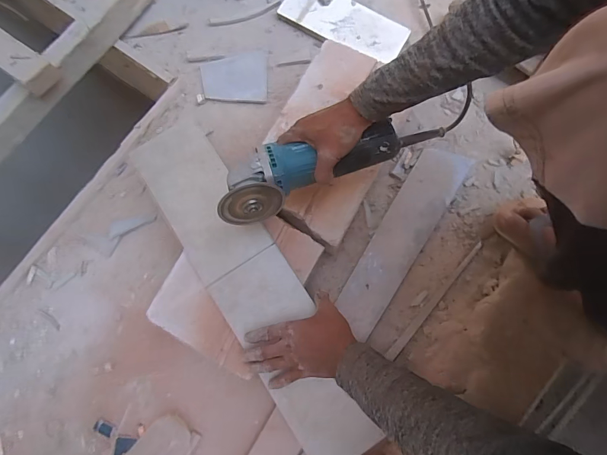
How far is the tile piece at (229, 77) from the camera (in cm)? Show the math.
Edge pixels: (200, 77), (267, 77)
Actual span: about 13.2 cm
Apparent span = 267 - 200 = 67 px
Focal length: about 370 px
Distance = focal length * actual span / apparent span = 370 * 13.2 / 67 = 72.9 cm
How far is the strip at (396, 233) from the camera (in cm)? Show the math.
Edge pixels: (460, 155), (353, 334)
Actual span: about 36.7 cm
Apparent span = sqrt((460 - 353)^2 + (334 - 155)^2) = 209 px
Distance = focal length * actual span / apparent span = 370 * 36.7 / 209 = 65.0 cm
